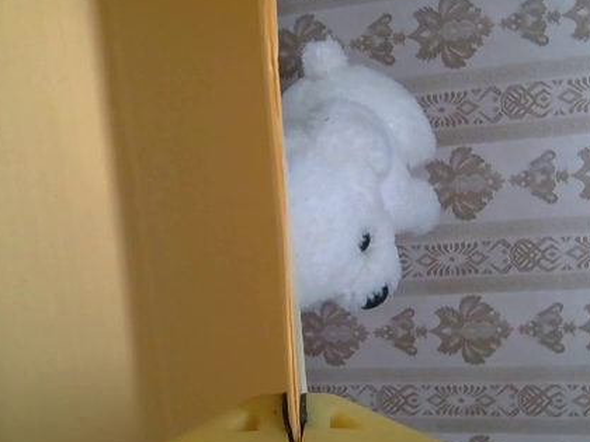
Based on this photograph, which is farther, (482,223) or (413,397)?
(413,397)

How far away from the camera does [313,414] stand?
0.270 ft

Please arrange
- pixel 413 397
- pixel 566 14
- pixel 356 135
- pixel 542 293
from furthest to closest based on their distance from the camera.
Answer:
pixel 413 397, pixel 542 293, pixel 566 14, pixel 356 135

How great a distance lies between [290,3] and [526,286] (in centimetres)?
35.2

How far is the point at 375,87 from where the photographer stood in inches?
16.02

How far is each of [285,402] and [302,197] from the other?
205mm

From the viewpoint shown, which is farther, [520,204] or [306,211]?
[520,204]

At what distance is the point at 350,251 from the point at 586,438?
37.8cm

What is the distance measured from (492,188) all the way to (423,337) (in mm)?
158

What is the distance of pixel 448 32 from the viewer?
19.76 inches

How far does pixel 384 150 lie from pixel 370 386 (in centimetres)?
31.5

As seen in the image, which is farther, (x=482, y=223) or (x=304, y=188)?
(x=482, y=223)

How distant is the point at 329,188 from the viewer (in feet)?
0.967

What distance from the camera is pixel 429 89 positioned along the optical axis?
0.512 metres

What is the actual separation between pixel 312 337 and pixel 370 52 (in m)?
0.288

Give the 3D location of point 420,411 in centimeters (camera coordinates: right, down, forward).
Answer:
(12.6, 19.1, 55.2)

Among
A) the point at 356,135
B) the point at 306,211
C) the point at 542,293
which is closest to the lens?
the point at 306,211

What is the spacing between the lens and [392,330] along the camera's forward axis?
1.797ft

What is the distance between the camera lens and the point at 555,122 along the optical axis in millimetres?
492

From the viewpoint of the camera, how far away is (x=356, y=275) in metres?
0.315

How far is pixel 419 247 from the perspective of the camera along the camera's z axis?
0.532 metres

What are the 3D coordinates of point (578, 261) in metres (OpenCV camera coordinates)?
(0.259, 0.037, 0.503)

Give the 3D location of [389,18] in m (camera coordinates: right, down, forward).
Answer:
(0.089, -0.189, 0.511)
